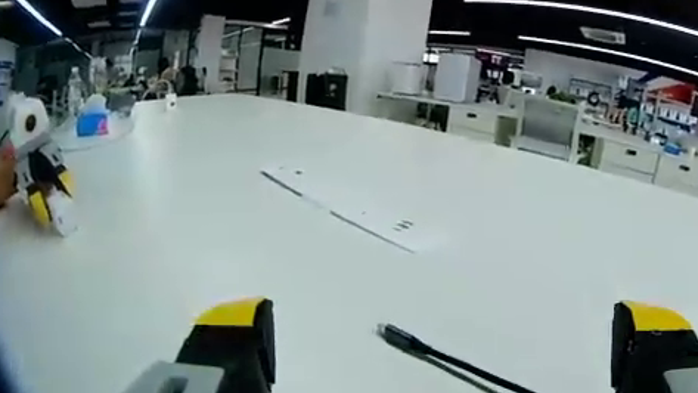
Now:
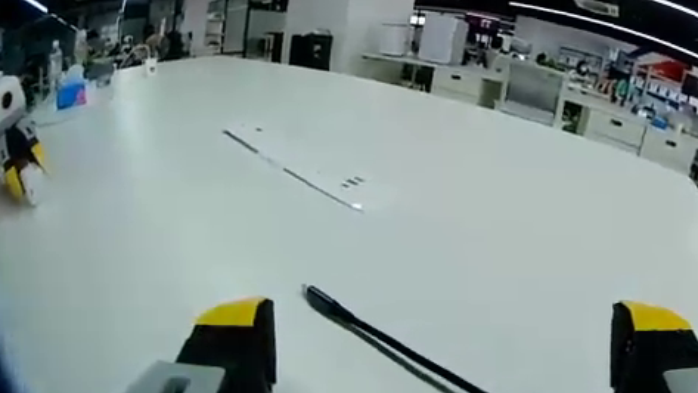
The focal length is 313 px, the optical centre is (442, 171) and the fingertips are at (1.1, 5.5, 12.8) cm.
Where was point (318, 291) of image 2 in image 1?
[396, 329]
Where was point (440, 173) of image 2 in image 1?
[479, 214]
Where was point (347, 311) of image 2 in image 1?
[425, 344]
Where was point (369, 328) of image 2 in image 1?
[447, 358]
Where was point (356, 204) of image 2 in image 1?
[409, 247]
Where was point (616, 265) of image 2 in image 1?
[640, 286]
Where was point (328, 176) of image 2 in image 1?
[377, 219]
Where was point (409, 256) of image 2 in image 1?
[466, 292]
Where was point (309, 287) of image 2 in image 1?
[386, 326]
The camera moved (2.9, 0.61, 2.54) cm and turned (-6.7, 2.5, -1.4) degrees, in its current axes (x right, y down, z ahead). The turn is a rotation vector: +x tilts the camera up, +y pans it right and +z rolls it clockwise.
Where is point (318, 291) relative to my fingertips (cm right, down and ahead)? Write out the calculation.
Same point in image 1: (396, 329)
Lens distortion: too large to triangulate
Depth by eye: about 15.2 cm
Right of the camera: about -6.8 cm
Down from the camera: about 6.6 cm
Offset = (right, down, depth) - fingertips = (-6.8, 6.6, 15.2) - (1.1, 5.5, 12.8) = (-7.9, 1.1, 2.4) cm
Would the fingertips close on that exact spot? no
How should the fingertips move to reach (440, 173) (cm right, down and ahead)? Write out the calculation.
Same point in image 1: (479, 214)
Lens distortion: small
Corrected for the turn = (479, 214) rotated by (6.7, -2.5, 1.4) degrees = (464, 178)
Shift in x = 464 - 440 = 24 px
Pixels from centre = 464 - 442 = 22 px
Depth = (focal length * move right - pixels from centre * move ahead) / shift = (313 * 2.9 - 22 * 2.54) / 24 = (907.7 - 55.88) / 24 = 851.82 / 24 = 35.5 cm
Right of the camera = (x - centre x) * depth / focal length = (440 - 442) * 35.5 / 313 = -0.2 cm
Down from the camera = (y - centre y) * depth / focal length = (173 - 171) * 35.5 / 313 = 0.2 cm
Offset = (right, down, depth) - fingertips = (-0.2, 0.2, 35.5) - (1.1, 5.5, 12.8) = (-1.3, -5.3, 22.7) cm
Would the fingertips close on that exact spot? no
